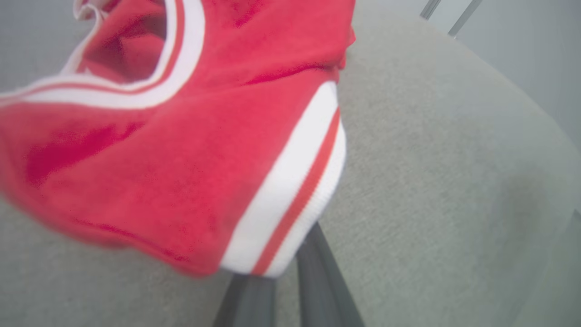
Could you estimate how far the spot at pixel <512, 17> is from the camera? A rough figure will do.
The camera is 27 inches from the spot at pixel <512, 17>.
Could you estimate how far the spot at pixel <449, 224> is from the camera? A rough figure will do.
The camera is 6 inches from the spot at pixel <449, 224>.
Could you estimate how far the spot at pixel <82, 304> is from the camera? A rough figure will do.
The camera is 3 inches from the spot at pixel <82, 304>.
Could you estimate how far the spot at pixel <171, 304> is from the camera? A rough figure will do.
The camera is 3 inches from the spot at pixel <171, 304>.
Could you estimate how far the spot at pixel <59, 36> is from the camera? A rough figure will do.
The camera is 5 inches from the spot at pixel <59, 36>.
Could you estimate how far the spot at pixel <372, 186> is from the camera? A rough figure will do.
The camera is 6 inches from the spot at pixel <372, 186>.
